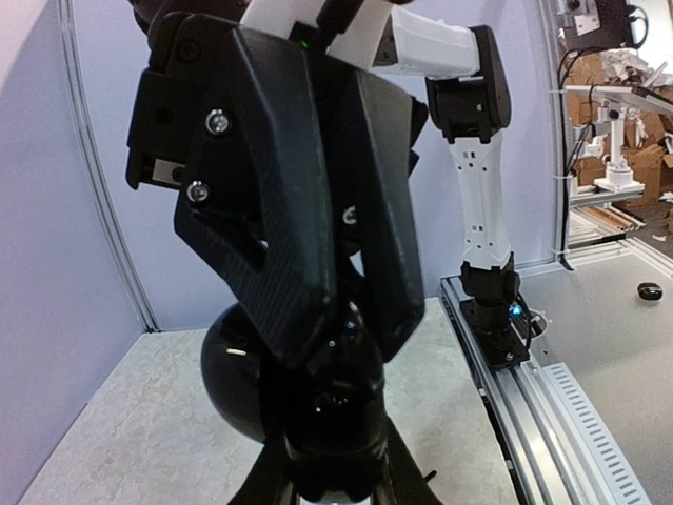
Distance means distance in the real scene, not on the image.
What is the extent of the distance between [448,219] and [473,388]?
1.247 feet

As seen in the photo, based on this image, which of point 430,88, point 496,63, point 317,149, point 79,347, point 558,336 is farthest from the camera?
point 79,347

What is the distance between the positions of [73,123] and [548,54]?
41.19 inches

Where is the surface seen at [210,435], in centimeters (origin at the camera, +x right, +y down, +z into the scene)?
(-18.7, 27.3, 46.5)

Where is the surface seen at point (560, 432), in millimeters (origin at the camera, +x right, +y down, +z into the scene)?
(277, 224, 346)

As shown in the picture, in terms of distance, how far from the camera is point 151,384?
1.955 ft

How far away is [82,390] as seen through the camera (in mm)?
562

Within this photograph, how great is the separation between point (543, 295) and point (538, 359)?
0.648 feet

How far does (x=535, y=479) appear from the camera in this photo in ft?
0.996

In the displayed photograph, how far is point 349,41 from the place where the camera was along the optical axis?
10.3 centimetres

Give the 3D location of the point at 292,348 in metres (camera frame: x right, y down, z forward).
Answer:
(-0.007, 0.015, 0.053)

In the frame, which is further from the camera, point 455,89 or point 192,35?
point 455,89

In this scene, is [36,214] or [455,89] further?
[36,214]

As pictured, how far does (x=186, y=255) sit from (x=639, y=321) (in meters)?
0.937

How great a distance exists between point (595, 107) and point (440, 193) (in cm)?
46.1

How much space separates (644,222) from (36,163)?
3.841 m

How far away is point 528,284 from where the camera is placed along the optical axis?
674mm

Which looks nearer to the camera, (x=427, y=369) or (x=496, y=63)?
(x=496, y=63)

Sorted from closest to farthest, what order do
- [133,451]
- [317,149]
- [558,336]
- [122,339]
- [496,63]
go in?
[317,149] → [496,63] → [133,451] → [558,336] → [122,339]

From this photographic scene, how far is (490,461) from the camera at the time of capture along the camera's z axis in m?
0.346

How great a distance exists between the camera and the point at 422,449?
0.388 m

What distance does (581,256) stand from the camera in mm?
725

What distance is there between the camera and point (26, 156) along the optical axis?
1.629 ft
